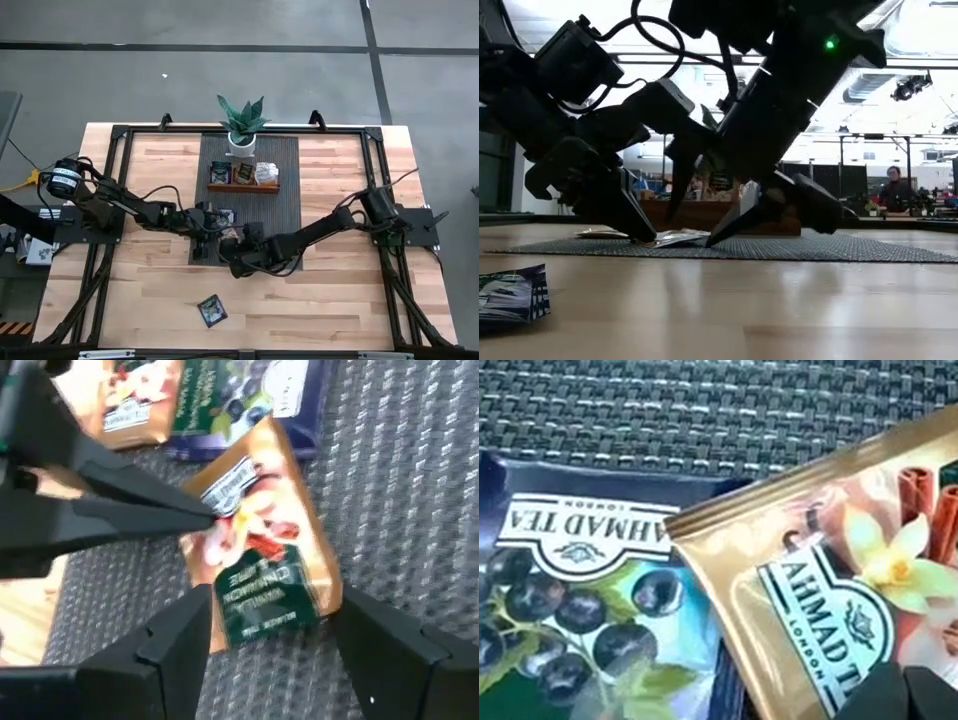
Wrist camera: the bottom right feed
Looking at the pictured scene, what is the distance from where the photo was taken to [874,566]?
0.358 feet

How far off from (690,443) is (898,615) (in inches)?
2.33

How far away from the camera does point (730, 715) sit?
0.106 metres

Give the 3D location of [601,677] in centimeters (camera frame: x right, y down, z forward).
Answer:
(-1.9, 2.4, 11.3)

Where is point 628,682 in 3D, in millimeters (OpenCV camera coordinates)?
(-15, 24, 112)

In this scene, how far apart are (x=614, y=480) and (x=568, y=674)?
0.134 feet

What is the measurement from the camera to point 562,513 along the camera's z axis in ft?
0.434

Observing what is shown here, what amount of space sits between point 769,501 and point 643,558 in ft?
0.084

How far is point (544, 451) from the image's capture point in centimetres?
14.4

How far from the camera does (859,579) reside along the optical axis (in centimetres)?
10.8

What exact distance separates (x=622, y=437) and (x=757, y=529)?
0.043m

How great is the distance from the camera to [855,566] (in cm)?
10.9

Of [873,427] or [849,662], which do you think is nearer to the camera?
[849,662]

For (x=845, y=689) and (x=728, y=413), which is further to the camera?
(x=728, y=413)

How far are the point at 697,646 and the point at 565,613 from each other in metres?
0.025

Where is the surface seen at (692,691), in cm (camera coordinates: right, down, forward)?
(-0.4, 2.6, 10.8)

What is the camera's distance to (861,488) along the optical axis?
0.380 feet

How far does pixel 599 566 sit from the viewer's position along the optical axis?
0.124m

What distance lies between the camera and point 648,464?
139mm

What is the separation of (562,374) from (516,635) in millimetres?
63

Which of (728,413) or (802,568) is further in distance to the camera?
(728,413)
